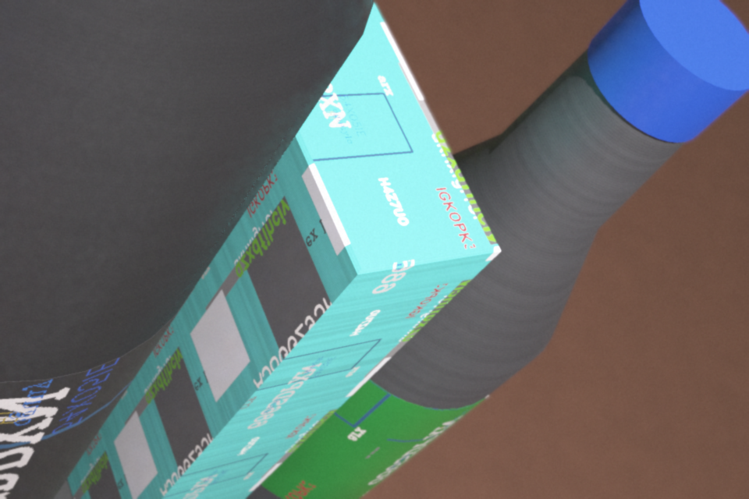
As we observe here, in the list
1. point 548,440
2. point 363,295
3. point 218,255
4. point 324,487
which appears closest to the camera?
point 363,295

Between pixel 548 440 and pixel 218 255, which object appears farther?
pixel 548 440

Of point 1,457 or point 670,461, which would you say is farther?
point 670,461

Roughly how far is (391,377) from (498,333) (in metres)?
0.032

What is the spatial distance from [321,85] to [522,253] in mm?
103

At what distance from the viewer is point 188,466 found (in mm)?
271

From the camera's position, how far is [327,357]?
0.238 m

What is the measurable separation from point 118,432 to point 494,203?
13.2 centimetres

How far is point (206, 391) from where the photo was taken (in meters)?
0.258

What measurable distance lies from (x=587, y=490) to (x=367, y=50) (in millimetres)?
1508

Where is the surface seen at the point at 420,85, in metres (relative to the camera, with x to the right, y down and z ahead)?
(0.084, -0.301, 1.978)

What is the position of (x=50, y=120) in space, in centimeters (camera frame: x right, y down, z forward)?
(-4.0, -1.6, 13.3)

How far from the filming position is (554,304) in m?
0.262

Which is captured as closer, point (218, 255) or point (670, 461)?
point (218, 255)

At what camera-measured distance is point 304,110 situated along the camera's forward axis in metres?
0.160

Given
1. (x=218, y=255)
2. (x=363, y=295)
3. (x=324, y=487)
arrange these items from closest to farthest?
(x=363, y=295)
(x=218, y=255)
(x=324, y=487)

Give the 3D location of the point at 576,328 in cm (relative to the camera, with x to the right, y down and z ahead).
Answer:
(34.1, 13.4, 182.6)

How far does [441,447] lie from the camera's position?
5.135 ft

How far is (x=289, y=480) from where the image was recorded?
32.5 cm

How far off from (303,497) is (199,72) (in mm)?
219

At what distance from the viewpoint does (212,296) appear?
0.818ft

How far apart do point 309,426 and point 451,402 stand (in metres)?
0.038

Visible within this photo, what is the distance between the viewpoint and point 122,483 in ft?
1.011
